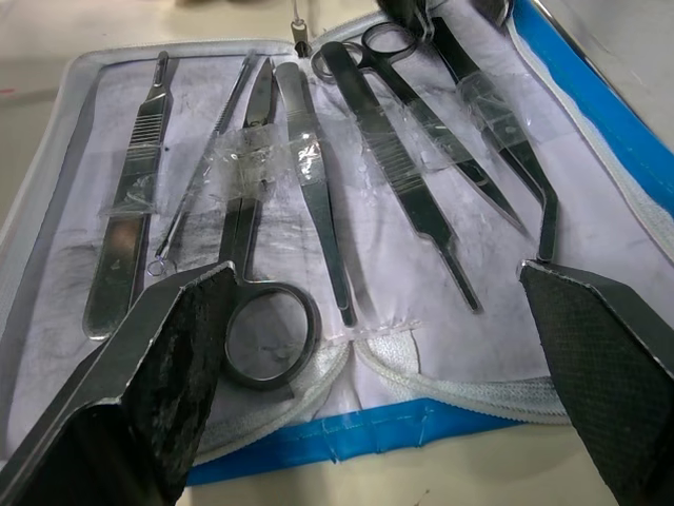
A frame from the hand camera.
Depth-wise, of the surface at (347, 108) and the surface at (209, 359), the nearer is the surface at (209, 359).
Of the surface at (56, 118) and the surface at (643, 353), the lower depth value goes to the surface at (643, 353).
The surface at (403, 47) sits 0.158 metres from the camera.
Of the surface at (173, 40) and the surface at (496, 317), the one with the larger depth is the surface at (173, 40).
